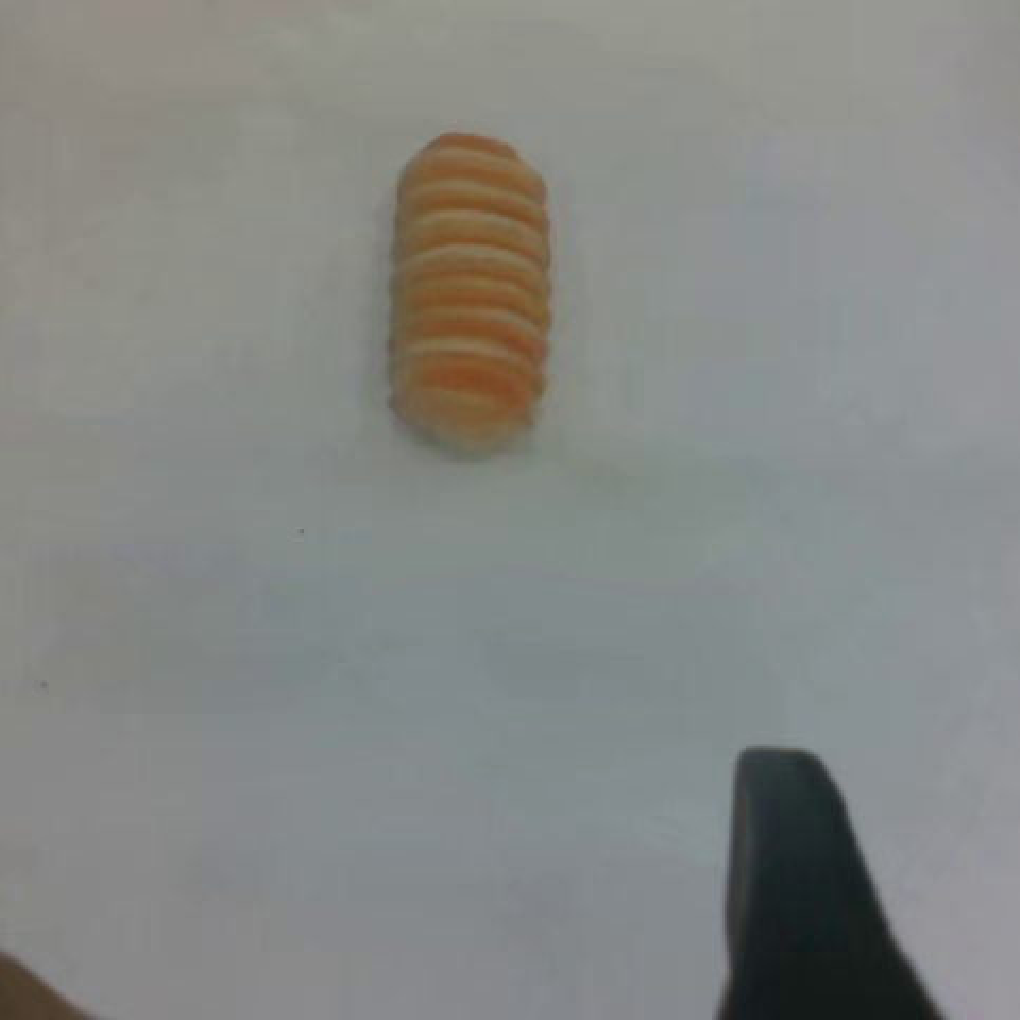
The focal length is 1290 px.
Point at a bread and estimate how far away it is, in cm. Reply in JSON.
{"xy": [470, 294], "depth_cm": 48.9}
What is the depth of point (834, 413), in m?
0.521
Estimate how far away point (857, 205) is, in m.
0.578
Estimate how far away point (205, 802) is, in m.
0.432
